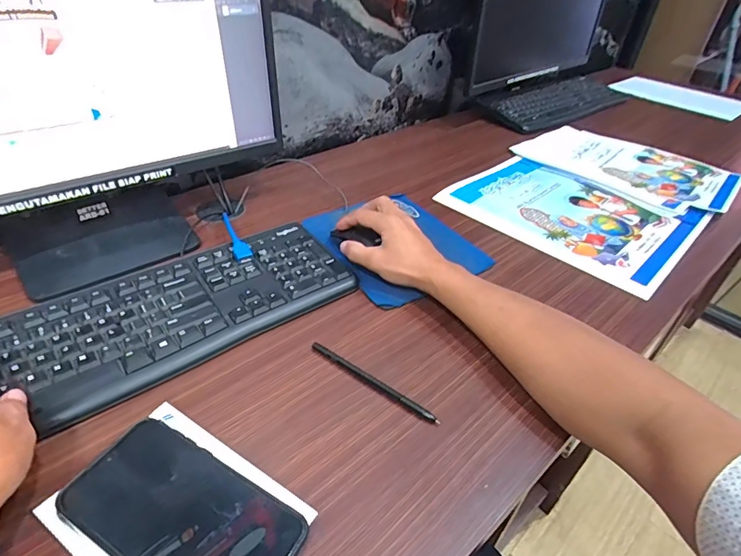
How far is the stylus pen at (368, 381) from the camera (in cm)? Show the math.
Opposite edges: (312, 344), (439, 423)
True size across the view ≈ 13.6 cm
Apparent size = √((439 - 312)² + (423 - 344)²) = 150 px
Focal length ≈ 430 px
Depth = focal length · true size / apparent size = 430 · 13.6 / 150 = 39.0 cm
